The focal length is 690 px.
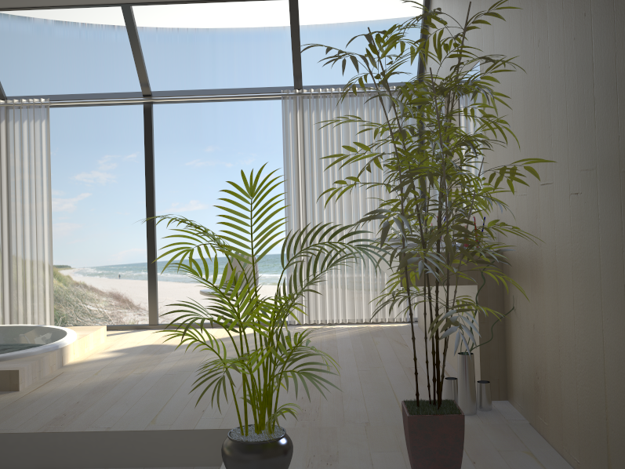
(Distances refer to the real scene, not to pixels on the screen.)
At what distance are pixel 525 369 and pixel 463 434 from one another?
0.93m

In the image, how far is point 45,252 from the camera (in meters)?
6.15

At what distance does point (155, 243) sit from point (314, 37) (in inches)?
443

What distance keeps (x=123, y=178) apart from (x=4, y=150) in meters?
9.93

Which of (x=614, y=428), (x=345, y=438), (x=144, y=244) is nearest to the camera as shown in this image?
(x=614, y=428)

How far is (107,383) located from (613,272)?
3.07m

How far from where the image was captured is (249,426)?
2624 mm

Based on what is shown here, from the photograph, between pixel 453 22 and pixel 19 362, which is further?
pixel 453 22

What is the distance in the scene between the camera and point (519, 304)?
334 cm

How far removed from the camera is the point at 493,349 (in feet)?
11.9

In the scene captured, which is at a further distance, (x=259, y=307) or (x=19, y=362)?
(x=19, y=362)

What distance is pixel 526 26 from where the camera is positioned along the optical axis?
3041 mm

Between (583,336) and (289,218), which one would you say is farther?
(289,218)

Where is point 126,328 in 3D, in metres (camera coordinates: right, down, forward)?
(-1.68, 0.84, 6.28)

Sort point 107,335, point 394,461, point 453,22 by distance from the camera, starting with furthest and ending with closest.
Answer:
point 107,335
point 453,22
point 394,461

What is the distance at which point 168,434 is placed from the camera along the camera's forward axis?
3277 millimetres

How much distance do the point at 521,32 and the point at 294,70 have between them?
317 cm

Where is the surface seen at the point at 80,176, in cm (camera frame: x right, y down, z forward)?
(-526, -132, 1558)

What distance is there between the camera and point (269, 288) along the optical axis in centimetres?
1658

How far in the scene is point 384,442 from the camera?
9.94ft

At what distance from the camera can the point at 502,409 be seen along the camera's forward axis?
3.49 m

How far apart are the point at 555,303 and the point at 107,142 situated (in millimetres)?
14391

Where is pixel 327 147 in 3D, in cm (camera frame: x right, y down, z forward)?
(13, -76, 609)
